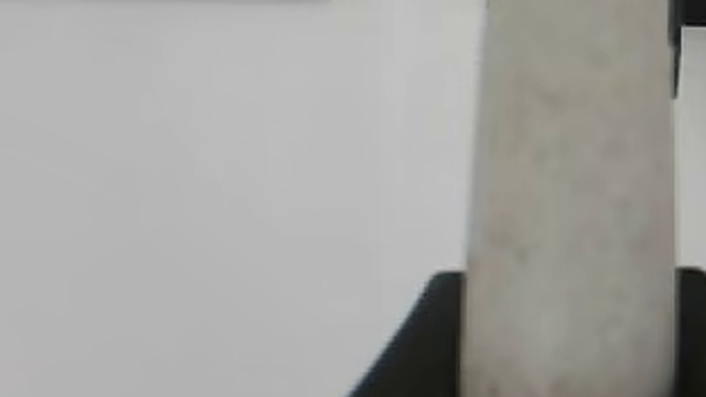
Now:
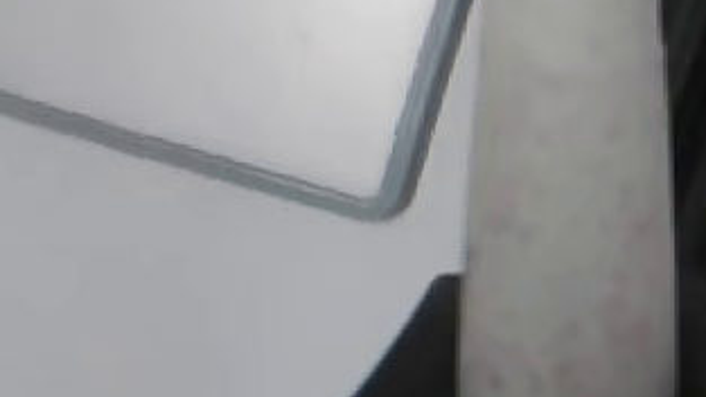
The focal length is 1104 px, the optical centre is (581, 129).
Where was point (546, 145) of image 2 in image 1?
moved
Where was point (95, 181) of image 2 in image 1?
out of view
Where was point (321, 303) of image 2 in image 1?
[273, 119]
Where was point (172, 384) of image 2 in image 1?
[125, 266]
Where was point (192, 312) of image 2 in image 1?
[120, 171]
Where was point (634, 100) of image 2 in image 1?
moved
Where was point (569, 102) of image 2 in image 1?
moved
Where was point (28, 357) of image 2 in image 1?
out of view
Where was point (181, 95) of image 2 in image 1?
out of view
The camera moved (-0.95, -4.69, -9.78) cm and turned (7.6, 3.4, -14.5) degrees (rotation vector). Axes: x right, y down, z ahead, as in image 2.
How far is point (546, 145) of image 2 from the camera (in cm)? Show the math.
In image 1: it moved, so can't triangulate
Depth by eye ≈ 8.3 cm
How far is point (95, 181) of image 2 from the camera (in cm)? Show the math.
In image 1: out of view, so can't triangulate
Depth by eye ≈ 38.5 cm
